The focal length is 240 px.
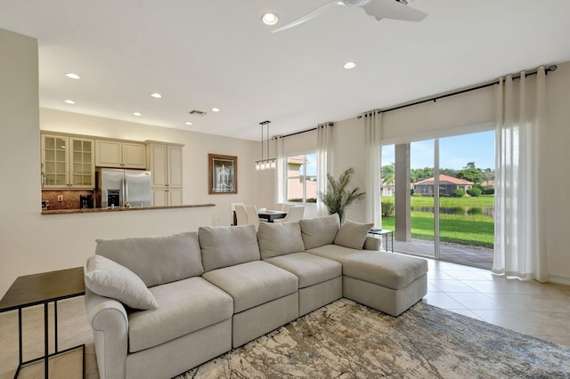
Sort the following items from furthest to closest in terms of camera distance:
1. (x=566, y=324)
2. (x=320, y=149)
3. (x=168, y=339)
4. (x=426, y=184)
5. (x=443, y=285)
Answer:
(x=320, y=149), (x=426, y=184), (x=443, y=285), (x=566, y=324), (x=168, y=339)

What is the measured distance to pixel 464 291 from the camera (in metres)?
3.12

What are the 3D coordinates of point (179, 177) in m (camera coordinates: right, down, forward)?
(-2.72, -0.31, 6.22)

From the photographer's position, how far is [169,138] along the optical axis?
639cm

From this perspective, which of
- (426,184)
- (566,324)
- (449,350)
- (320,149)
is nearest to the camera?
(449,350)

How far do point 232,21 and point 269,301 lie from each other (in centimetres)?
268

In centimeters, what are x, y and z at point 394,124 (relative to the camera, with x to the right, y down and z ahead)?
(225, -134, 494)

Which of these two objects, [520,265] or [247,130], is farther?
[247,130]

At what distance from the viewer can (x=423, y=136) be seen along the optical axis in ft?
14.8

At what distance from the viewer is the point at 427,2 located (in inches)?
83.3

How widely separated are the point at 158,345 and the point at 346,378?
51.4 inches

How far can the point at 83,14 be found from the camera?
223 cm

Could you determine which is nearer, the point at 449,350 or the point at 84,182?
the point at 449,350

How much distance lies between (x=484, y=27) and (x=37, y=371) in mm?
4861

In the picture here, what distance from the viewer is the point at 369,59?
3.04 m

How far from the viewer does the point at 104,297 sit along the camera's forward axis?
5.08 ft

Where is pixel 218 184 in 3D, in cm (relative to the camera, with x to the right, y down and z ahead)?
(-201, -15, 732)

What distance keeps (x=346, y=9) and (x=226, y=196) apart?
20.0ft

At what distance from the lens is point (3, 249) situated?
2.44 m

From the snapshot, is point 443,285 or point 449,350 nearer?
point 449,350

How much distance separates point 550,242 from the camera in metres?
3.36

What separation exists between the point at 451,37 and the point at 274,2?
6.40ft

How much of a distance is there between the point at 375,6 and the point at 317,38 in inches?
37.9
